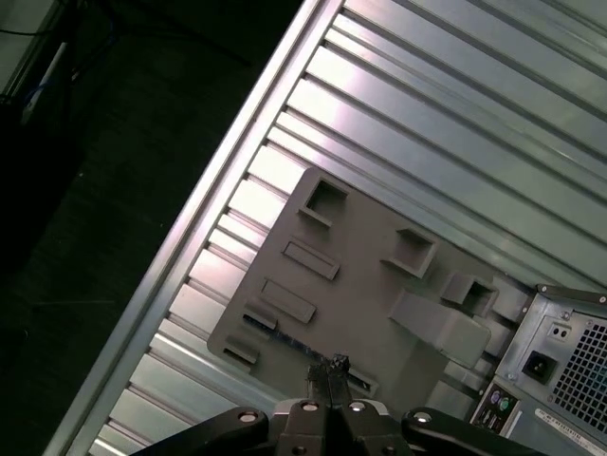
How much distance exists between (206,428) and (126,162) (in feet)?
4.118

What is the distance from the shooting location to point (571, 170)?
38.6 centimetres

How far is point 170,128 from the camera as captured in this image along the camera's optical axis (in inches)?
47.44

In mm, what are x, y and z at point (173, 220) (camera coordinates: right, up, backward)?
(-415, 35, -1191)

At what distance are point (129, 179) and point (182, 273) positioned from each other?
37.58 inches

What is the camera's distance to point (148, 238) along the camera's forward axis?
1188mm

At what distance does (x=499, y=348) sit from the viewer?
14.86 inches

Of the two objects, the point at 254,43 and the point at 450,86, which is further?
the point at 254,43

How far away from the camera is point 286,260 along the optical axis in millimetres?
369

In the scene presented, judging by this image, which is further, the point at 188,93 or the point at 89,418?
the point at 188,93

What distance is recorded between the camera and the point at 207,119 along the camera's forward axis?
120.7 centimetres

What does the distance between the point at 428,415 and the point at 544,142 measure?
0.378 meters

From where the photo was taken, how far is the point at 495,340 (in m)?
0.378

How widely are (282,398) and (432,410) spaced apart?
0.282 metres

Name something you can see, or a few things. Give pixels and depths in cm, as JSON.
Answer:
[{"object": "grey holder block", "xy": [352, 256], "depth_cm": 37.1}]

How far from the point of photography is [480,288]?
34.4 centimetres

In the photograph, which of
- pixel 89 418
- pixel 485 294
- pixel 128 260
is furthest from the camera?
pixel 128 260

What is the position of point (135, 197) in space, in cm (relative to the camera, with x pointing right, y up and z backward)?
(-53.8, 11.1, -119.4)
